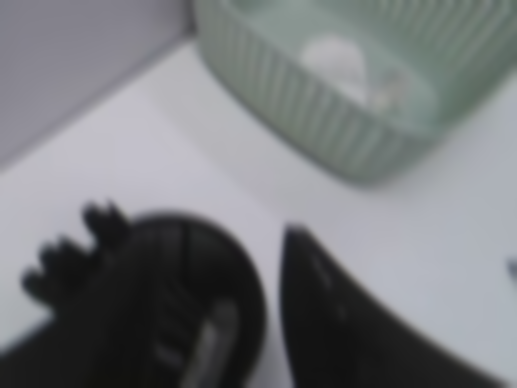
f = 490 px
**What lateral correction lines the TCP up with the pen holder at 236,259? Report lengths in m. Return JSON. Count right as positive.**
{"right_m": 0.007}

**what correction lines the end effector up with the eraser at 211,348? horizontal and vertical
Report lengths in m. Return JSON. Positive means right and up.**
{"right_m": -0.003, "up_m": -0.070}

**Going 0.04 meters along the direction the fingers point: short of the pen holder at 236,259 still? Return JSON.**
{"result": true}

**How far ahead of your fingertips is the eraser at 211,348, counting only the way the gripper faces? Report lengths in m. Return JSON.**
{"result_m": 0.048}

